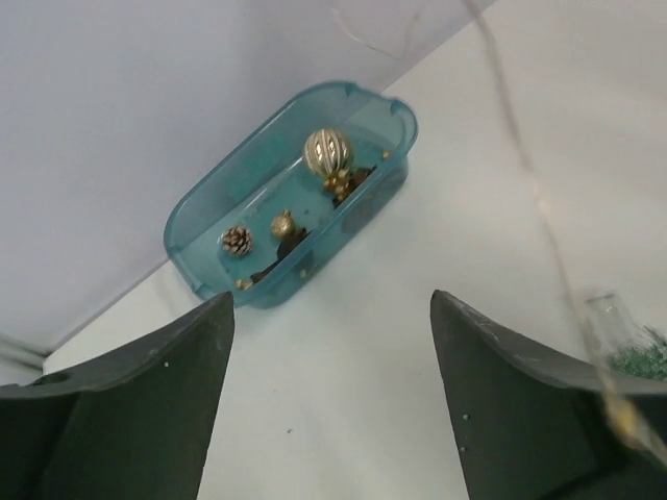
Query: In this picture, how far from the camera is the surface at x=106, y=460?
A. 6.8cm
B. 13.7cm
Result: A. 6.8cm
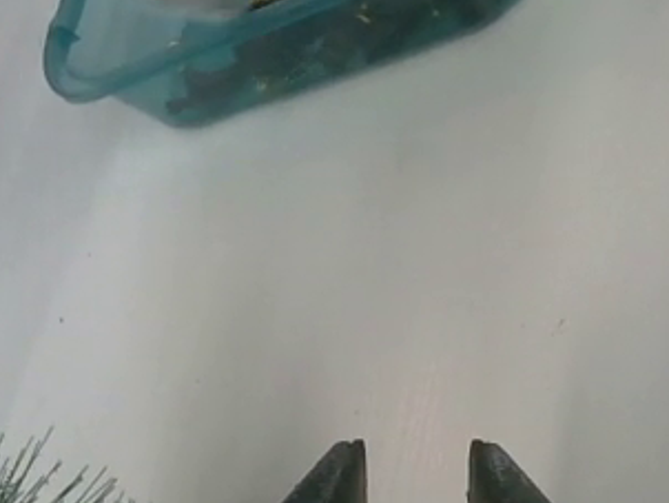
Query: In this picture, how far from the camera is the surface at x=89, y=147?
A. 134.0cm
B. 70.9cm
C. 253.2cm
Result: B. 70.9cm
